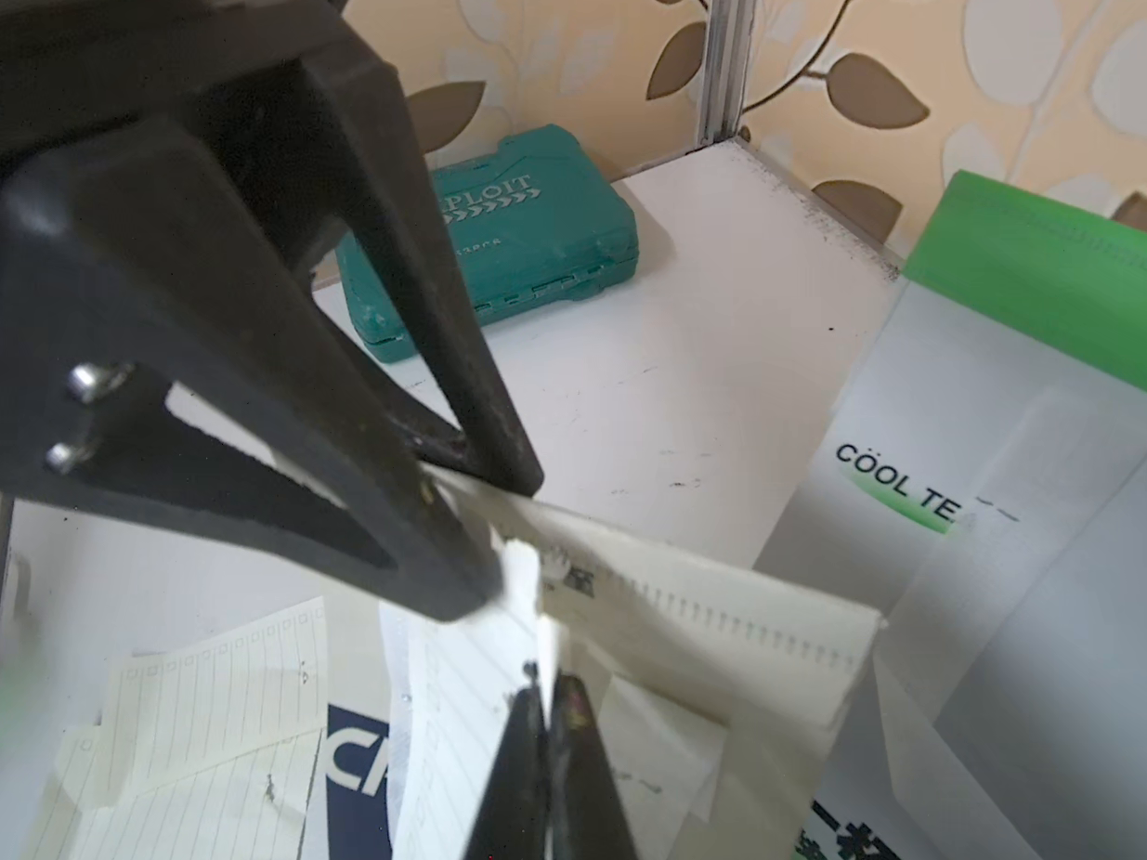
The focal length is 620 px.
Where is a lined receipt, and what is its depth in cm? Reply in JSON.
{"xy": [223, 697], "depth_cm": 35.9}
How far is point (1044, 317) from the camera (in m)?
0.172
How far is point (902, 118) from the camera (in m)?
0.479
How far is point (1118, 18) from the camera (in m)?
0.345
